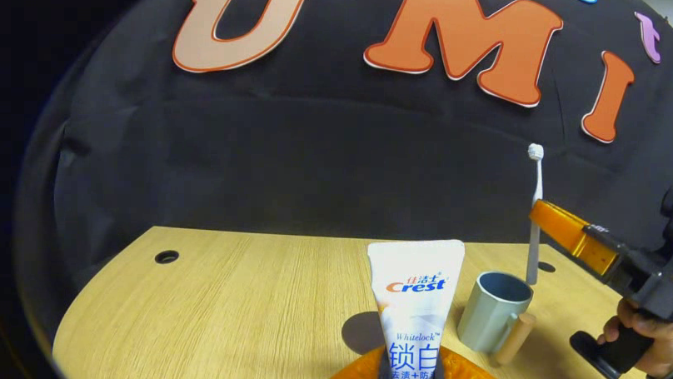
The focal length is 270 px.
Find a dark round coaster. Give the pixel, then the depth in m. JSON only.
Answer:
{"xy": [366, 331], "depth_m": 0.301}

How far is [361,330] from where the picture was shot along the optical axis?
0.30m

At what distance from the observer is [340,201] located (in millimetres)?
571

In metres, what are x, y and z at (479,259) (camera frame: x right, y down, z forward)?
(0.319, 0.176, 0.517)

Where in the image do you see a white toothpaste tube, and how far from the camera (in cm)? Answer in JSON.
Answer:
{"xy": [414, 318], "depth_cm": 10.2}

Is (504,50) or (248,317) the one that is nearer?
(248,317)

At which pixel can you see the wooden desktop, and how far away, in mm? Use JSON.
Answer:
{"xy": [236, 318], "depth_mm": 314}

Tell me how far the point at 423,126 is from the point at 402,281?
17.77 inches

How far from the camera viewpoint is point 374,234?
0.59 metres

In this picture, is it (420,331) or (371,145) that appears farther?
(371,145)

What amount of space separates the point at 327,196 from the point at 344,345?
35.3 cm

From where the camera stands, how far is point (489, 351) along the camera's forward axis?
9.55 inches

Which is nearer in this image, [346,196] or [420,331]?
[420,331]

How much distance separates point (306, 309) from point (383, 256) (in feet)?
0.94

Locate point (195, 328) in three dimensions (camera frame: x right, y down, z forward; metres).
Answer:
(-0.210, 0.192, 0.282)

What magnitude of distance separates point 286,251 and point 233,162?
23.9cm

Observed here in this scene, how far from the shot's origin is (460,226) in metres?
0.58

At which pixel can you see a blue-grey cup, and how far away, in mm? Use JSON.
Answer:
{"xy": [491, 311], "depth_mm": 235}

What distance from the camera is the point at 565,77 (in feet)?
1.31

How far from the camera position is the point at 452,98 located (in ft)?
1.52

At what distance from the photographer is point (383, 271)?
11.3cm
